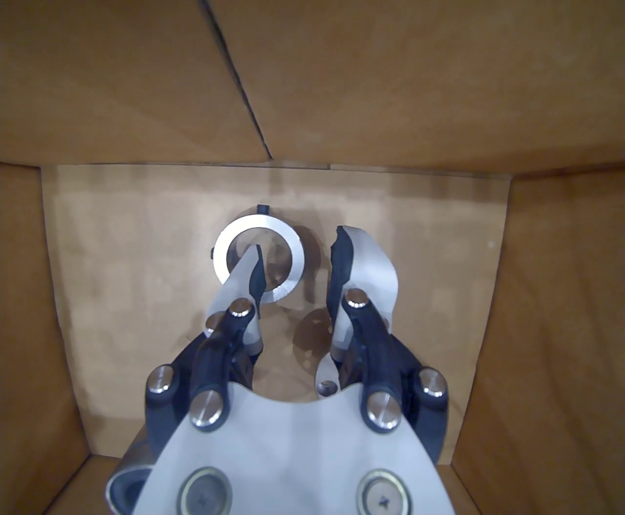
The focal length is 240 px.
closest to cam between the point at [205, 224] and the point at [120, 129]? -> the point at [120, 129]
closest to cam between the point at [458, 189] and the point at [464, 445]? -> the point at [458, 189]
closest to cam between the point at [549, 177] and the point at [446, 347]? -> the point at [549, 177]
